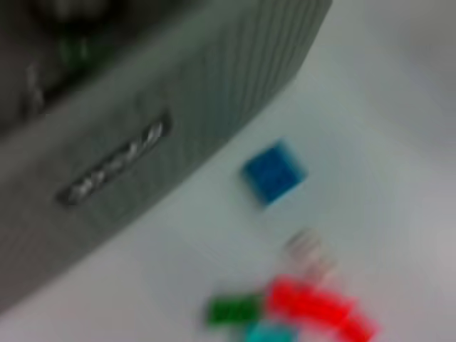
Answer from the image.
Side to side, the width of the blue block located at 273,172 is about 1.4 inches.
